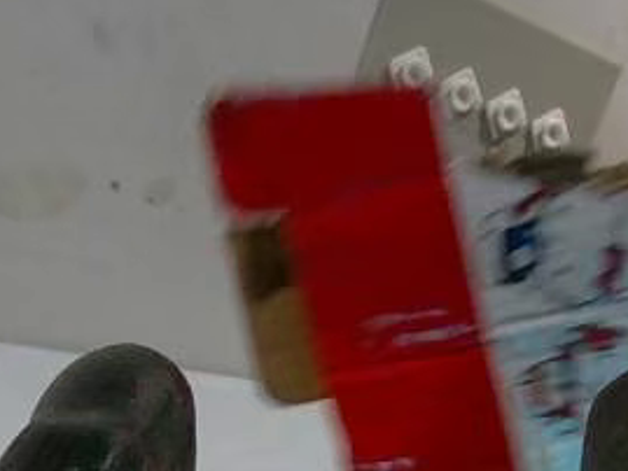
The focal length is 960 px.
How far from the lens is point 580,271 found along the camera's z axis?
9.08 inches

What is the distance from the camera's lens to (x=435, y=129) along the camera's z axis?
22.0cm

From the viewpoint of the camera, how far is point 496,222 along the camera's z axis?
0.23 metres

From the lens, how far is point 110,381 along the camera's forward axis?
3.52 inches

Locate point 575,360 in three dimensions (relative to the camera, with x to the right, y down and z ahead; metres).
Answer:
(0.063, 0.030, 0.225)

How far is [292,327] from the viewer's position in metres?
0.21

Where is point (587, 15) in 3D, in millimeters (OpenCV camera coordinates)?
(287, -229, 1012)

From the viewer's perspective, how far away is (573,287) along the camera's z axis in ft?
0.75

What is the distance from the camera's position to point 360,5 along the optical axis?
91.0cm

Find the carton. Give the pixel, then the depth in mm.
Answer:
[505, 327], 220 mm

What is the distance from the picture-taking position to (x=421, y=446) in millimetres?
204
